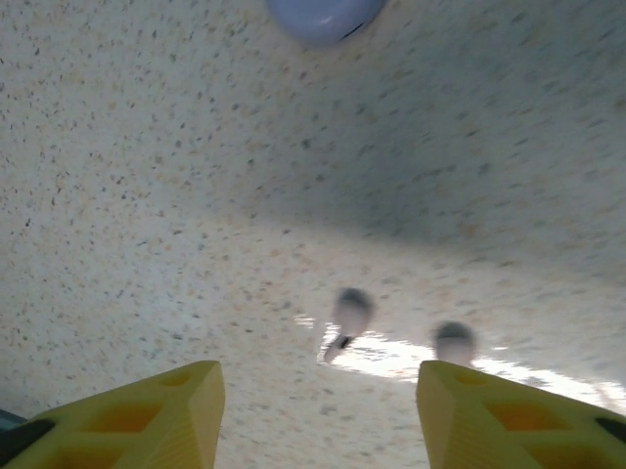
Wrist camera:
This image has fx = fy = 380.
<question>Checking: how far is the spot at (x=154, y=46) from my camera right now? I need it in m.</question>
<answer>0.185 meters</answer>
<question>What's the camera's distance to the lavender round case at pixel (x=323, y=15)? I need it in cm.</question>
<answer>14.1 centimeters</answer>
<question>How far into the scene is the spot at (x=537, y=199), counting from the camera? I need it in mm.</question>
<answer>141 millimeters</answer>
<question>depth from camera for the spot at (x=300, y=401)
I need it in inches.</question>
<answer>7.3 inches</answer>
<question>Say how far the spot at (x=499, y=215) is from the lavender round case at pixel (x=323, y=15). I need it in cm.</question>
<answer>10.0 centimeters</answer>
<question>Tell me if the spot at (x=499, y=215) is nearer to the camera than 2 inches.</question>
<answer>Nope</answer>
